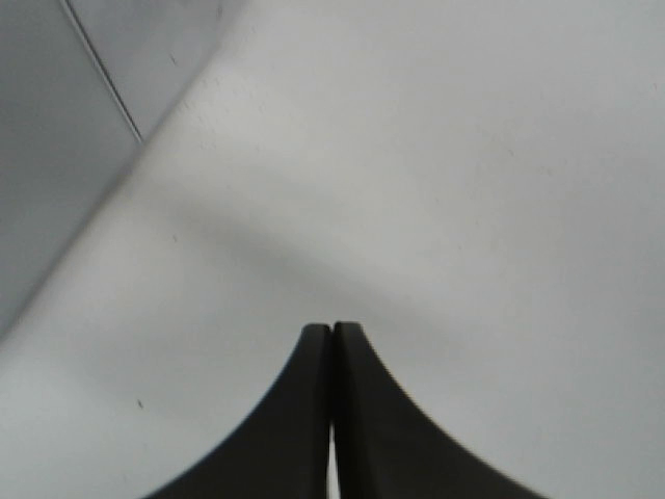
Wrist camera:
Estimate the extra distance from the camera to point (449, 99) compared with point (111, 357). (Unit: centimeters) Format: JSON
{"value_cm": 5.1}
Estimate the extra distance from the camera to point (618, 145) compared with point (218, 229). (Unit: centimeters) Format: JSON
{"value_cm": 3.8}
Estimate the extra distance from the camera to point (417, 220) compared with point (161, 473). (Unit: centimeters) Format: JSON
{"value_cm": 4.1}
